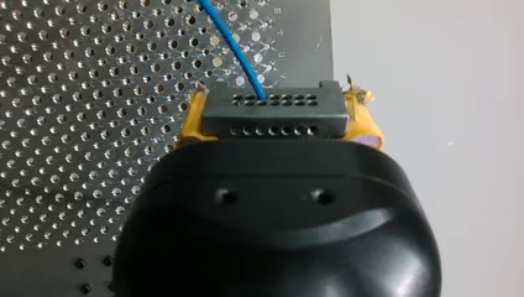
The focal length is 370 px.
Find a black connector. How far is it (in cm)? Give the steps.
Location: (274, 114)
Endpoints: (204, 109), (346, 109)
Apparent size = 346 − 204 = 142 px
Real size ≈ 4.6 cm
Distance from the camera = focal length × real size / apparent size = 370 × 4.6 / 142 = 12.0 cm
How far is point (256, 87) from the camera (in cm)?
13.0
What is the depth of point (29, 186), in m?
0.38
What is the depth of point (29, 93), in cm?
36.5
